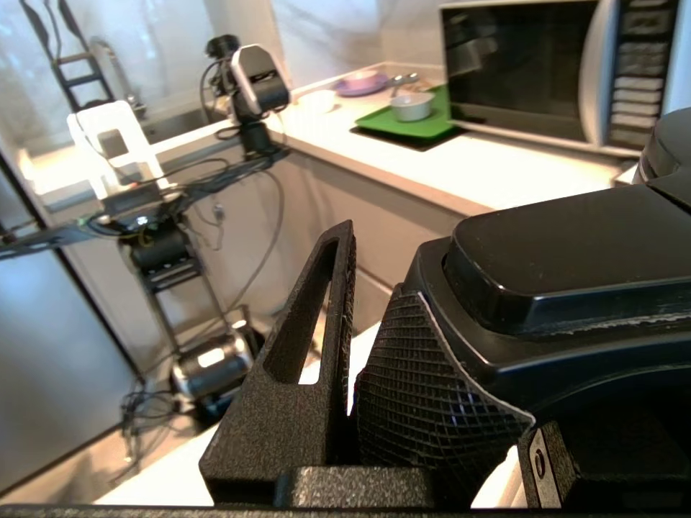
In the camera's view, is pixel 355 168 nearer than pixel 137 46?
Yes

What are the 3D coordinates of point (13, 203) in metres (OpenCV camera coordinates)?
(-0.834, -0.138, 1.240)

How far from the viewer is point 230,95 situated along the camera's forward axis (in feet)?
3.600

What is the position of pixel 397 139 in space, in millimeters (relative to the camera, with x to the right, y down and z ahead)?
(121, -272, 1073)

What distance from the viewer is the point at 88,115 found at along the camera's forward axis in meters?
1.096

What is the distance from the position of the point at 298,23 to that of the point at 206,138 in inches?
17.86

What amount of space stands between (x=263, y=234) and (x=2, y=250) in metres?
0.723

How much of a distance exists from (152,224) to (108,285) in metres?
0.499

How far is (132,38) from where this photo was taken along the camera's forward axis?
68.96 inches

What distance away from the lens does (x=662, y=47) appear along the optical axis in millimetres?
626

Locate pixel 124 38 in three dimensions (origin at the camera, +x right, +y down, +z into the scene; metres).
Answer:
(-0.786, -0.788, 1.737)

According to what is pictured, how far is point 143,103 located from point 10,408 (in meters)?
1.124

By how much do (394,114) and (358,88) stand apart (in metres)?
0.348

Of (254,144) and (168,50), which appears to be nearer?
(254,144)

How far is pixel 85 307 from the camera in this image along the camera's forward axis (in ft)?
4.825

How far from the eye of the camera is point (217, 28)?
180.6 centimetres

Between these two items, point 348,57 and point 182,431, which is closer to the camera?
point 182,431

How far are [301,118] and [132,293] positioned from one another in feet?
2.545

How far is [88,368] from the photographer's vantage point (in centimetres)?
154.3

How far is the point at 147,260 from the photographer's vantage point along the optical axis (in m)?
1.145

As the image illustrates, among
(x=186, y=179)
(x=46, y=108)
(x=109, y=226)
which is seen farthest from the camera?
(x=46, y=108)

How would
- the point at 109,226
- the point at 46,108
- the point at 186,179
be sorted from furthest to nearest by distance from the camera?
the point at 46,108
the point at 186,179
the point at 109,226

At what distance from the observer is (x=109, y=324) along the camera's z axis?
1.531 metres
